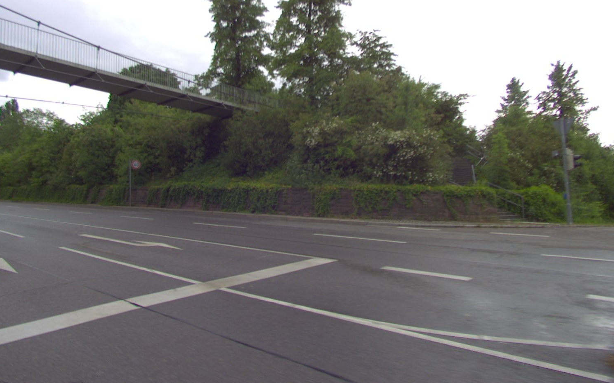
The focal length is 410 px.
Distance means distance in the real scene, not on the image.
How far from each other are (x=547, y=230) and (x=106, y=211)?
2480 cm

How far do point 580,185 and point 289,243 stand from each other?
23.3 m

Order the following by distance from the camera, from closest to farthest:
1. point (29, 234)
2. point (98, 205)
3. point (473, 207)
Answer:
point (29, 234) → point (473, 207) → point (98, 205)

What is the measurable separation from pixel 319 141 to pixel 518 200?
987 centimetres

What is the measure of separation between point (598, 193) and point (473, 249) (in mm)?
22462

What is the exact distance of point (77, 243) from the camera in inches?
423

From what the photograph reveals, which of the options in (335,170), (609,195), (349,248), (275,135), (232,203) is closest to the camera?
(349,248)

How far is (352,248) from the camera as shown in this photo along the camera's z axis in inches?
404

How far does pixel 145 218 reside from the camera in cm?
1985

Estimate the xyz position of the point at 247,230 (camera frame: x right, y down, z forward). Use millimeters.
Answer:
(-2118, 1342, 14351)

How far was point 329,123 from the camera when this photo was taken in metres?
19.4

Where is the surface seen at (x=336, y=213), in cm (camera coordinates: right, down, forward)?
(119, 89, 1719)

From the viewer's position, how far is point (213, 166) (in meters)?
25.9

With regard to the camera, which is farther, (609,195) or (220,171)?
(609,195)

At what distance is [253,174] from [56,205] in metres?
21.9

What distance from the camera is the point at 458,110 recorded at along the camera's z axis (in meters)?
26.4

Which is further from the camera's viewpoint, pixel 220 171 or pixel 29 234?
pixel 220 171

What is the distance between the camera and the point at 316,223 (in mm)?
16583

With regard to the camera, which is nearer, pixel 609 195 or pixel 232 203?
pixel 232 203

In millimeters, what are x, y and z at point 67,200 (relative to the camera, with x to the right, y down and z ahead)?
(-19863, 701, 32715)

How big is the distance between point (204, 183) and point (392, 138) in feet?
37.4

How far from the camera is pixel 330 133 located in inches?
721

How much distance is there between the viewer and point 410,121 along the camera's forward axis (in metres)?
19.1
